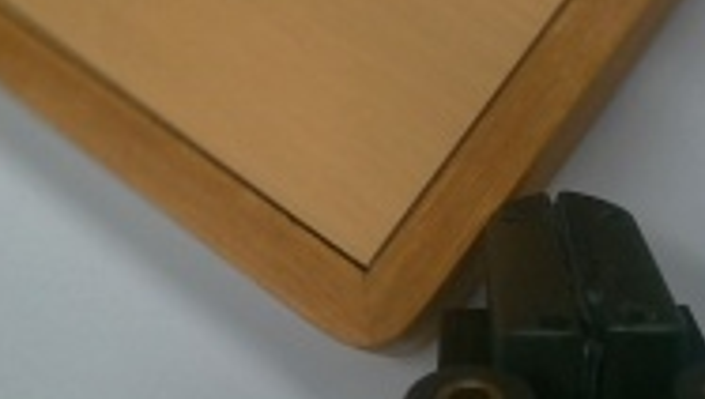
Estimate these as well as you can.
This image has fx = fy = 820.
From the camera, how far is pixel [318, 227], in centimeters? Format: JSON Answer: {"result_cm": 13.3}
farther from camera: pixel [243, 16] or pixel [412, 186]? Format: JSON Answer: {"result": "pixel [243, 16]"}
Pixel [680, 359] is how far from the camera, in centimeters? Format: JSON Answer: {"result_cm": 7.1}
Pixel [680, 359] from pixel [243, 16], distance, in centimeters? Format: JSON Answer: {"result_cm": 10.5}
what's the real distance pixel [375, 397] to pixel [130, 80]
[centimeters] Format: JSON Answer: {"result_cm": 7.3}
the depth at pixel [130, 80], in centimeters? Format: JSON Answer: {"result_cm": 15.1}
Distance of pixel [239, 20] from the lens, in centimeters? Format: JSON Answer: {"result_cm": 15.3}
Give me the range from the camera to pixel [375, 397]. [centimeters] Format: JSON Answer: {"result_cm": 15.9}
